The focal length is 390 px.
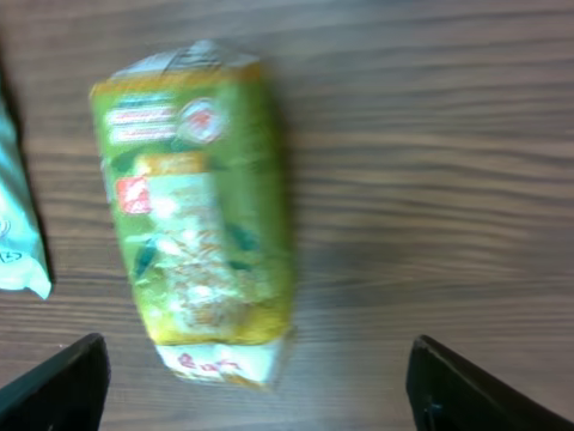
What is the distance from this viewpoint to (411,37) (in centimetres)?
16.0

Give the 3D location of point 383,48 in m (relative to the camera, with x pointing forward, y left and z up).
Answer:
(0.161, -0.039, 0.068)

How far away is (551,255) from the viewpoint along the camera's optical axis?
193 millimetres

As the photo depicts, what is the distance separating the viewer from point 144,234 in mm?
145

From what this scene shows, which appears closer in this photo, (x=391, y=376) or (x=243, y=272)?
(x=243, y=272)

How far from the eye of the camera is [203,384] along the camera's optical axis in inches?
8.52

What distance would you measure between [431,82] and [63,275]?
7.79 inches

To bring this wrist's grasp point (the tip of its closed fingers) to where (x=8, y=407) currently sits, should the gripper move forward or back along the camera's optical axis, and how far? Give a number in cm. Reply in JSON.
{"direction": "back", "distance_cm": 3.8}

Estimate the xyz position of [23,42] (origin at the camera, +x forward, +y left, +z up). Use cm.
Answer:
(15.5, 11.3, 7.4)

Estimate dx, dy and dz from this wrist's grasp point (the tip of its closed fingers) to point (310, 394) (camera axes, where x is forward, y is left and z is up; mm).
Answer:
(124, -21, -66)

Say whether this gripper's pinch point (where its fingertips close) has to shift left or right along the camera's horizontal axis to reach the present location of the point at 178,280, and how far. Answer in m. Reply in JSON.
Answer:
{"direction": "left", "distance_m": 0.035}

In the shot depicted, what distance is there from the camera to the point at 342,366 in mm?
213

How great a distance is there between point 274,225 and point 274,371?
0.214ft

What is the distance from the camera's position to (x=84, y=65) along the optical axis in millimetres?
159

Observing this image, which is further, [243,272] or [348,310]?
[348,310]

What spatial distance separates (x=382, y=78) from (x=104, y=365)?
0.478 ft

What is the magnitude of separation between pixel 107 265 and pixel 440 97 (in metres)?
0.175

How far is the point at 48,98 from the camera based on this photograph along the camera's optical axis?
0.163 metres

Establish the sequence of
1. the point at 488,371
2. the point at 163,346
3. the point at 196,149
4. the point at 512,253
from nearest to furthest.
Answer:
1. the point at 196,149
2. the point at 163,346
3. the point at 512,253
4. the point at 488,371

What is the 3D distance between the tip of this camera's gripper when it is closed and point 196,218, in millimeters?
62

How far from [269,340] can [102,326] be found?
0.103 meters

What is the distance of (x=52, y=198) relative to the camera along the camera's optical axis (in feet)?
0.585

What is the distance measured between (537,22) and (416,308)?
134 millimetres

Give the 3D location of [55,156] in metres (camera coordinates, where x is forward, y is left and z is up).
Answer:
(0.172, 0.108, 0.028)

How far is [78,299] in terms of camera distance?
0.648 ft

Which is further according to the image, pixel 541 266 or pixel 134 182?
pixel 541 266

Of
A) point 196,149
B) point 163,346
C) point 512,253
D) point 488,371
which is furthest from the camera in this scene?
point 488,371
